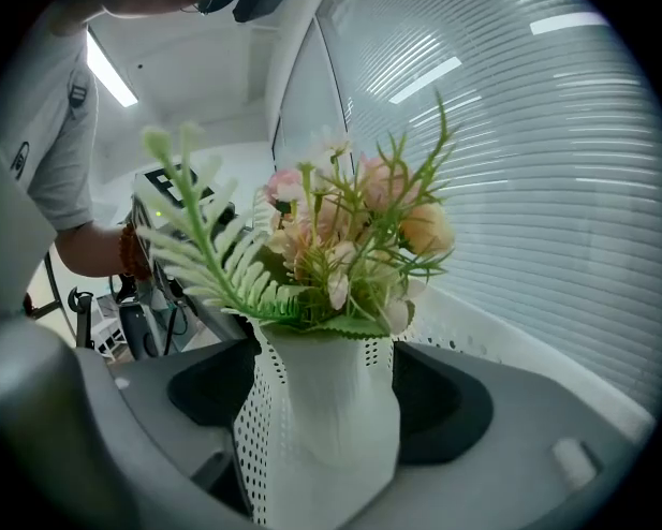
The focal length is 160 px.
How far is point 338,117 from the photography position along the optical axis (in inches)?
23.63

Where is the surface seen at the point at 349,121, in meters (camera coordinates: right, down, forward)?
(0.080, -0.603, 0.553)

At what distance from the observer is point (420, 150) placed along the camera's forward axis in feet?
1.172

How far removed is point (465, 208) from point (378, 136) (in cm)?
37.1

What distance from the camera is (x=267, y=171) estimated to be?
236.9 cm

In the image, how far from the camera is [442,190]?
13.48 inches

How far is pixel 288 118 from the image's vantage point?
1.237 m

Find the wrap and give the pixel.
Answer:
[328, 435]

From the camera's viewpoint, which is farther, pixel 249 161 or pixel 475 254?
pixel 249 161

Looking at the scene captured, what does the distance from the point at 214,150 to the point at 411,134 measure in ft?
10.229

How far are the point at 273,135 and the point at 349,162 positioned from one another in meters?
2.227

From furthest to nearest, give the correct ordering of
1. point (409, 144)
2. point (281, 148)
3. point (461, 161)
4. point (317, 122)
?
point (281, 148), point (317, 122), point (409, 144), point (461, 161)

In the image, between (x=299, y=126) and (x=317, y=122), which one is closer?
(x=317, y=122)

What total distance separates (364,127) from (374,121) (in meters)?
0.060

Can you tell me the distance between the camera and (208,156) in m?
1.995

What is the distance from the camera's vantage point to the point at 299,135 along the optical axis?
1047mm

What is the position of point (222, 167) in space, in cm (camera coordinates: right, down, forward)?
(-176.0, -159.7, 212.0)

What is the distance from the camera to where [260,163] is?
2305mm
